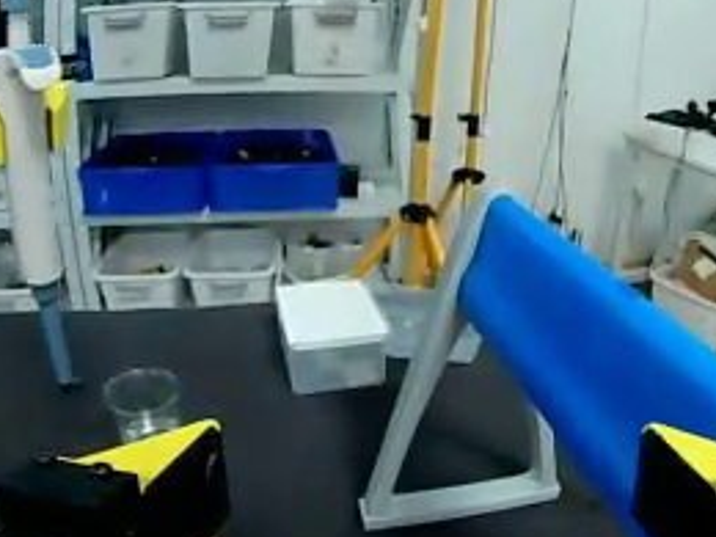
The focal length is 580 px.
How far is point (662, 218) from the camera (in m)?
2.899
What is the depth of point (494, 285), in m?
0.314
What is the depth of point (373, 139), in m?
2.393
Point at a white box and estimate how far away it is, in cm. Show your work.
Pixel: (334, 329)
Opposite edges: (284, 343), (388, 328)
Size in pixels = sqrt((388 - 284)^2 + (343 - 328)^2) = 105 px
True size: about 10.6 cm
Distance from the camera = focal length * true size / size in pixels = 580 * 10.6 / 105 = 58.6 cm
